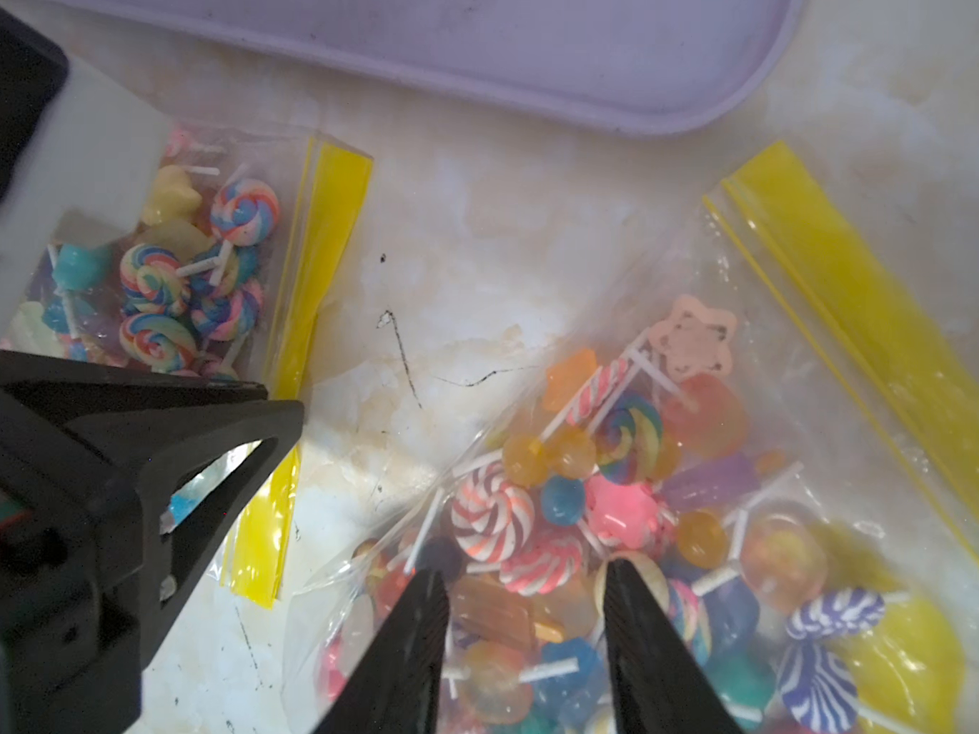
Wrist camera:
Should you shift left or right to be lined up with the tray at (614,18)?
right
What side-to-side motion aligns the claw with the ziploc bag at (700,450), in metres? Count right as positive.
0.05
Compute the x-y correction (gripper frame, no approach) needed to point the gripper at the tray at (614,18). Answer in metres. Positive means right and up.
(0.03, 0.10)
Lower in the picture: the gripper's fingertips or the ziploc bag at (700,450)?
the gripper's fingertips
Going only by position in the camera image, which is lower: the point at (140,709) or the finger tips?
the point at (140,709)
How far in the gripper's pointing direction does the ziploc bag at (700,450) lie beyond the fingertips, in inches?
2
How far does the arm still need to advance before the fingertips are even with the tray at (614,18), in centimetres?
11
